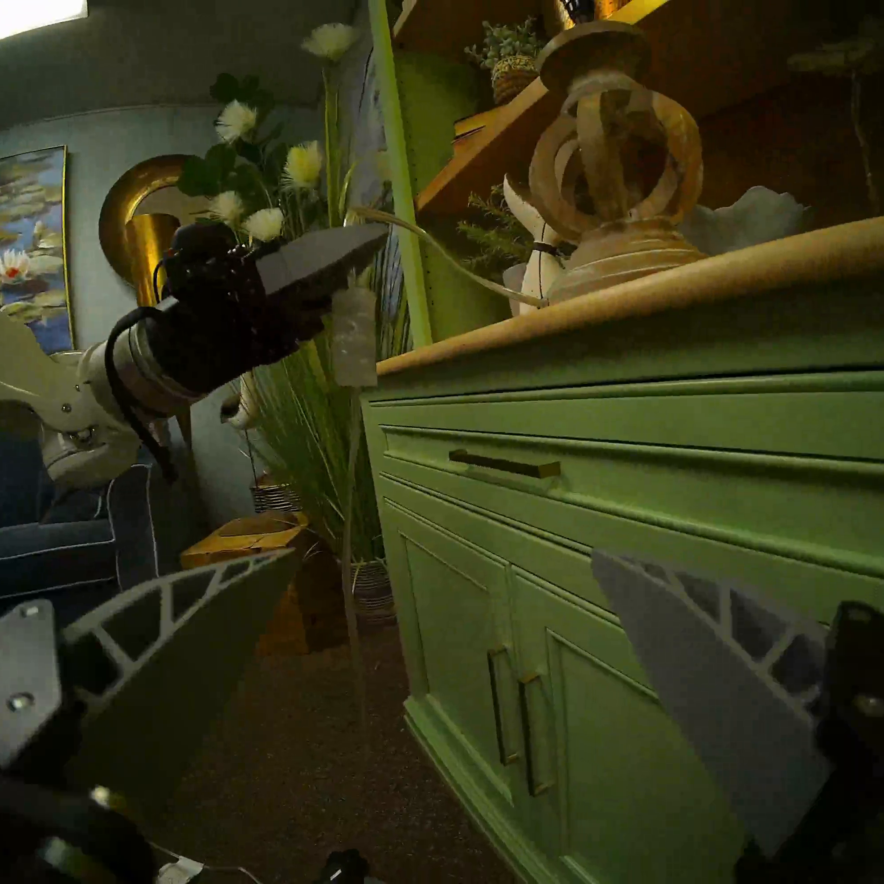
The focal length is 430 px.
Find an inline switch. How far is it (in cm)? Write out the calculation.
Location: (355, 336)
Endpoints: (352, 277), (353, 387)
Apparent size = √((353 - 352)² + (387 - 277)²) = 110 px
Real size ≈ 7.1 cm
Distance from the camera = focal length × real size / apparent size = 430 × 7.1 / 110 = 27.8 cm
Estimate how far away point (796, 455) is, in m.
0.19
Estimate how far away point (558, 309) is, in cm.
29.1
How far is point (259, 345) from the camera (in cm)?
28.2
